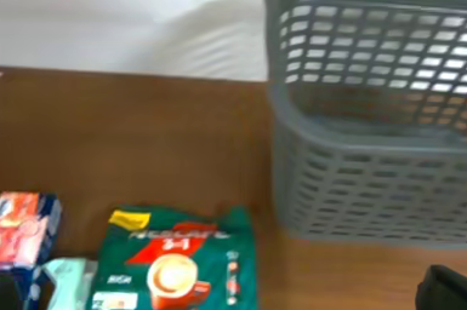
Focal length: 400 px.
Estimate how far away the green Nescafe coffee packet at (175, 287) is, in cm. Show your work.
Physical span: about 19.0 cm
Opposite edges: (91, 287), (255, 287)
Span in the image = 255 - 91 = 164 px
Depth = focal length * physical span / span in the image = 400 * 19.0 / 164 = 46.3 cm
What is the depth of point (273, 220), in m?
0.601
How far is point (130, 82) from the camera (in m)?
0.777
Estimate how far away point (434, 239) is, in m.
0.548
